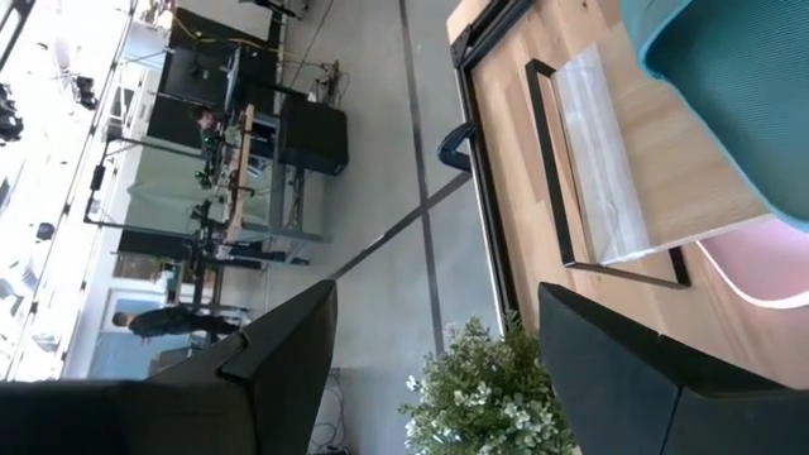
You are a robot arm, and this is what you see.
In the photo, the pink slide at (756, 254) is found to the right of the gripper.
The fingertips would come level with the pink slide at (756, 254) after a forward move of 215 mm.
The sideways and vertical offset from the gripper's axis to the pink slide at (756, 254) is 280 mm right and 78 mm down.
